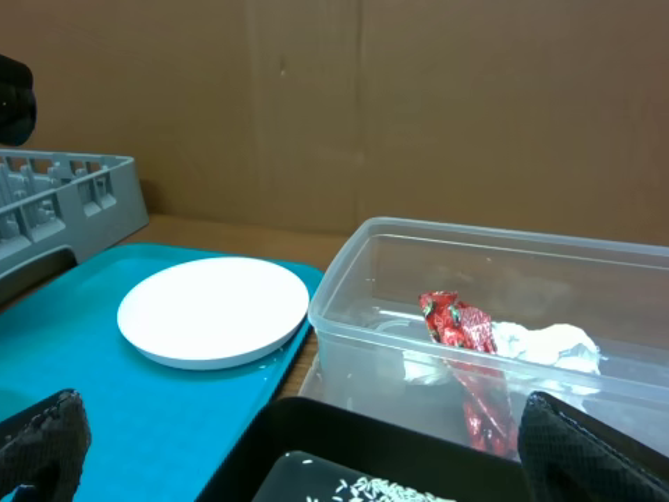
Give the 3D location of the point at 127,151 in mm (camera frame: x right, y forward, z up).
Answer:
(-331, 697, 159)

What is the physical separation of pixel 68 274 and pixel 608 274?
55.1cm

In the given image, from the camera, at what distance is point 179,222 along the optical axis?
0.703 metres

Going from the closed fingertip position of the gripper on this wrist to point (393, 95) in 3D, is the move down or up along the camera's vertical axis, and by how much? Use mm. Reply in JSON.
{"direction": "up", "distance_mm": 225}

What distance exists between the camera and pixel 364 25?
0.533m

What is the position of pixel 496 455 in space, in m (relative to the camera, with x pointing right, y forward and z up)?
(0.091, 0.262, -0.115)

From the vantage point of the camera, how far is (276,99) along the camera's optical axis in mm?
598

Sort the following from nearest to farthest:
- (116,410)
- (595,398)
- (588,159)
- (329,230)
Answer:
(595,398)
(116,410)
(588,159)
(329,230)

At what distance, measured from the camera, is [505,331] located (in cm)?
37.3

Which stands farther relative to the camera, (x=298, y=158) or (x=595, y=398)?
(x=298, y=158)

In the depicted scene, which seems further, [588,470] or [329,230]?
[329,230]

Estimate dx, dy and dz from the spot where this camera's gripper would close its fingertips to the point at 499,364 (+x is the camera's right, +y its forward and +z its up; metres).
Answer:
(0.095, 0.154, -0.026)

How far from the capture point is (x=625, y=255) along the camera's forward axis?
381 mm

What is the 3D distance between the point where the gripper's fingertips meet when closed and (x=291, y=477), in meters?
0.229

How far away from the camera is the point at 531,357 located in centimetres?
35.1

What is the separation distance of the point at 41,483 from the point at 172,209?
68.7cm

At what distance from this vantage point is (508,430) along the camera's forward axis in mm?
268

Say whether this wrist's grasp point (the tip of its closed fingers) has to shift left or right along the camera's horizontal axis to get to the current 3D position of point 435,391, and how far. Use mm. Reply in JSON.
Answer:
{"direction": "right", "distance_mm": 67}

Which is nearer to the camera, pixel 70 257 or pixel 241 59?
pixel 70 257

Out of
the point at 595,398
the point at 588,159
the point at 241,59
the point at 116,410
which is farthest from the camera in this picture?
the point at 241,59

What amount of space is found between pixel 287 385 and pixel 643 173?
1.500 feet

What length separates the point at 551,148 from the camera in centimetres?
54.0

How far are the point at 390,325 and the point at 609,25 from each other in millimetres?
378

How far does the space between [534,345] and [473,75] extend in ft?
1.053

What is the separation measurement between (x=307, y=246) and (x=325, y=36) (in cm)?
26.6

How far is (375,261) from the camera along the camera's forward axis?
0.432m

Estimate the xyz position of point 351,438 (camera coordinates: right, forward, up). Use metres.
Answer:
(0.011, 0.292, -0.121)
